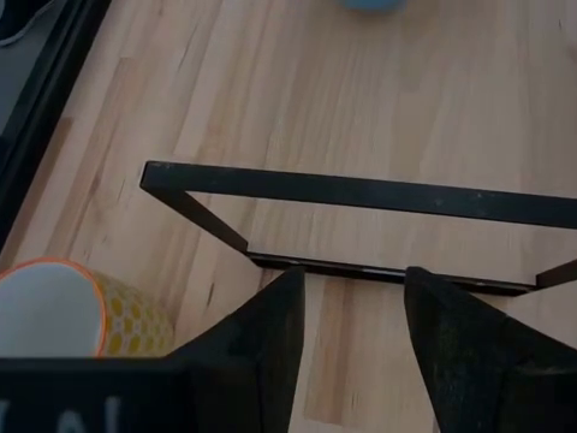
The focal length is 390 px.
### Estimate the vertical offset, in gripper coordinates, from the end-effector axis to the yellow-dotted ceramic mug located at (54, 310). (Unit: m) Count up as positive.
-0.075

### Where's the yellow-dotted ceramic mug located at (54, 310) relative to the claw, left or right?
left

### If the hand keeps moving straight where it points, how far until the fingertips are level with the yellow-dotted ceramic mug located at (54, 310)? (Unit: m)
0.102

